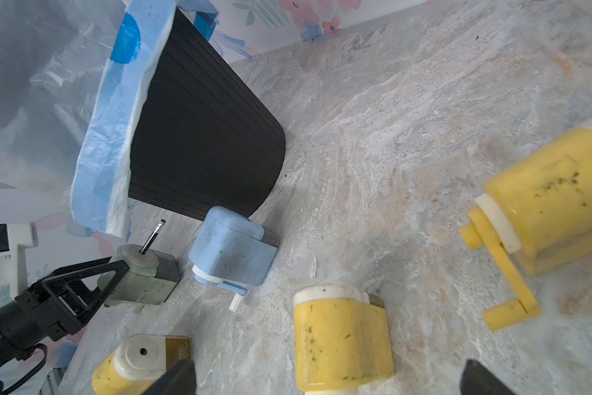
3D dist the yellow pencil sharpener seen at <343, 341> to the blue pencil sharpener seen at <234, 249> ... 0.164 meters
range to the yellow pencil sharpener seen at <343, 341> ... 0.174 meters
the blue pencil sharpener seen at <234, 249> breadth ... 0.085 meters
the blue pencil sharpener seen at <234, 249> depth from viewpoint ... 0.288 meters
